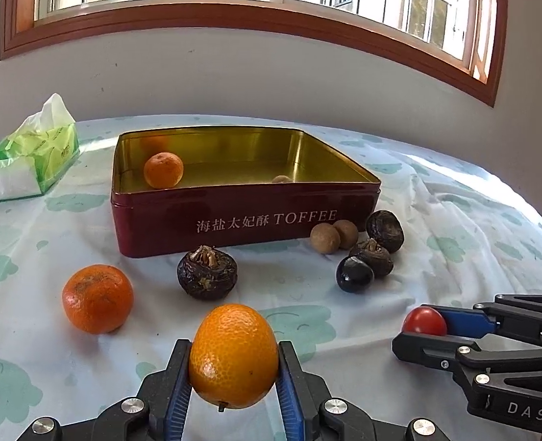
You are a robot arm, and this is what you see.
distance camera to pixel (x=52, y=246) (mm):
199
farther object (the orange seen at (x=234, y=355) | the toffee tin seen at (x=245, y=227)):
toffee tin
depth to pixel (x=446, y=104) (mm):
800
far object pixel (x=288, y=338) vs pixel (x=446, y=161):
pixel (x=446, y=161)
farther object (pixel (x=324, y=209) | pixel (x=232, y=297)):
pixel (x=324, y=209)
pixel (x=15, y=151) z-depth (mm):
243
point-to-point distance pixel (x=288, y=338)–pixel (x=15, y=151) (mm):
339
